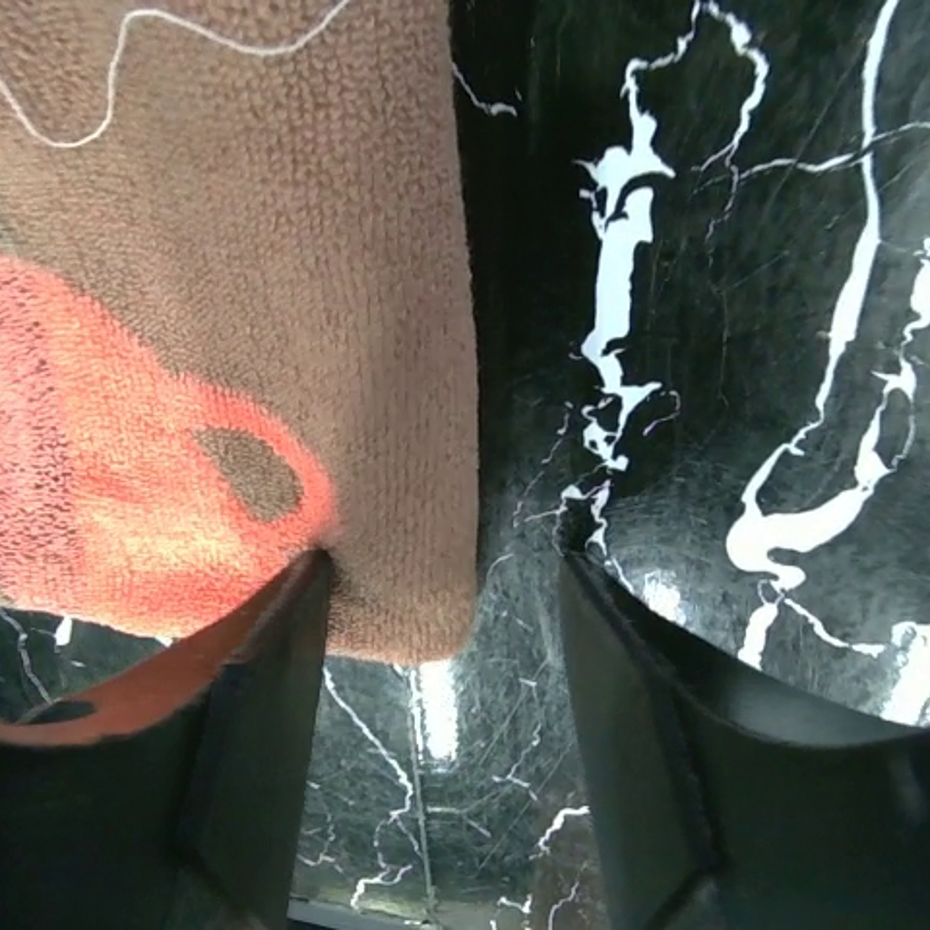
side-to-side offset of the towel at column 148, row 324 from fingertips

left by 5.0 cm

How far must the end effector move forward until its tips are level with the towel?

~2.1 cm

